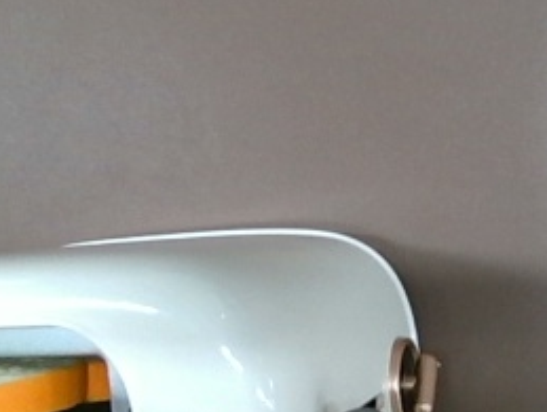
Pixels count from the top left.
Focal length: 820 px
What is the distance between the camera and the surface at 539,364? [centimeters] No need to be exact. About 35 cm
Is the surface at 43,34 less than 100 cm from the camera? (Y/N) Y
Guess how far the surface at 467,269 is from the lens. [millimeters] About 368 mm
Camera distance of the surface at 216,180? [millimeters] About 420 mm
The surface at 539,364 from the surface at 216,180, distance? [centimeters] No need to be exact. About 18 cm
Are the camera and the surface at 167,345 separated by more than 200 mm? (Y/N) Y
